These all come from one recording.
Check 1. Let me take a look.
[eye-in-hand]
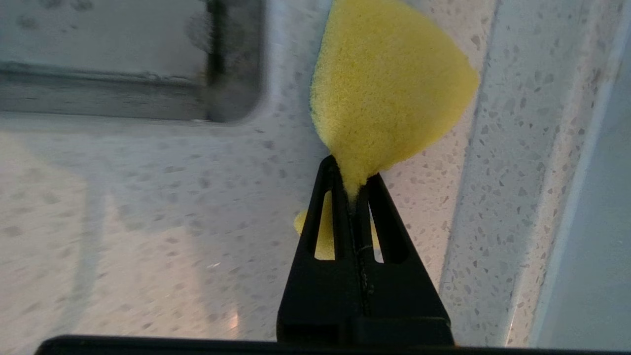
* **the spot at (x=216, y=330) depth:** 5.6 inches
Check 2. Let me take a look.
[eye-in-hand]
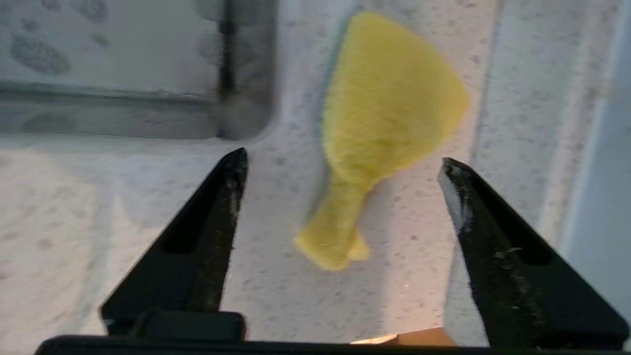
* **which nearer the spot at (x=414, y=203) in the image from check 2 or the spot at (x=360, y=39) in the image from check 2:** The spot at (x=360, y=39) in the image from check 2
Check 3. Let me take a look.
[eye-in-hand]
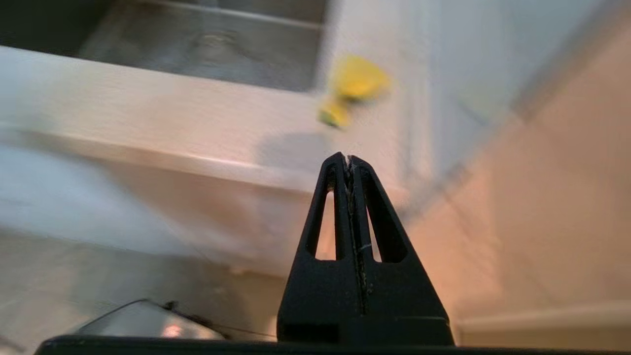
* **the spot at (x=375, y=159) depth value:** 12.8 inches
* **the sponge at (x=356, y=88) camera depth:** 13.3 inches
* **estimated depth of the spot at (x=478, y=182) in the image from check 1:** 6.0 inches
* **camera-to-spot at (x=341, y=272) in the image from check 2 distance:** 5.9 inches
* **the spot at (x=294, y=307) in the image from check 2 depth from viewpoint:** 5.7 inches
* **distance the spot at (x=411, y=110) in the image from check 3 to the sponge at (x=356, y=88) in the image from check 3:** 2.5 inches
